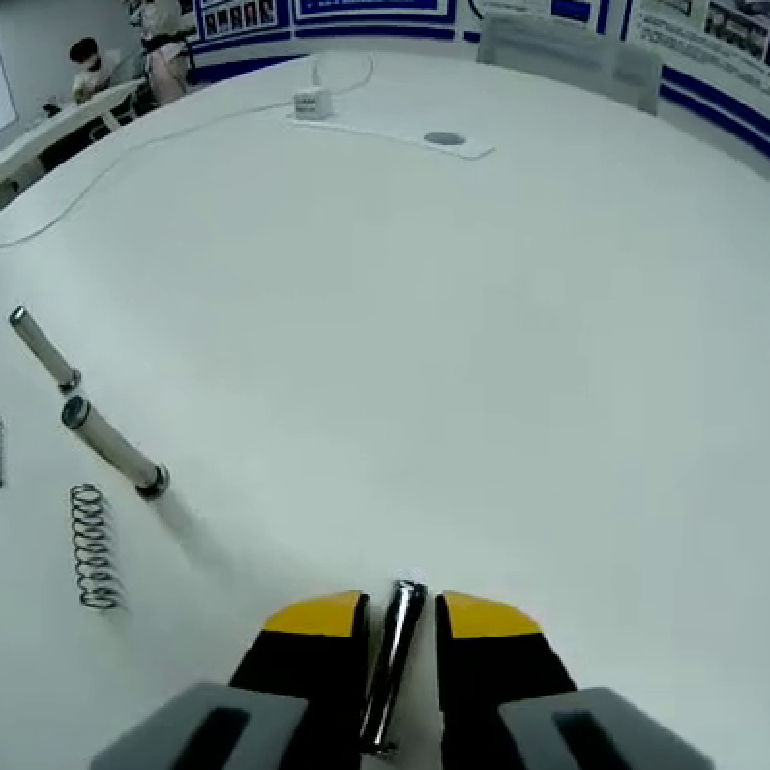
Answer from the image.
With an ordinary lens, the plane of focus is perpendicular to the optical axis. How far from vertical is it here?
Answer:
About 54 deg.
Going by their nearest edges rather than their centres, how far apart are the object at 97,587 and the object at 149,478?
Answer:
About 2.0 cm.
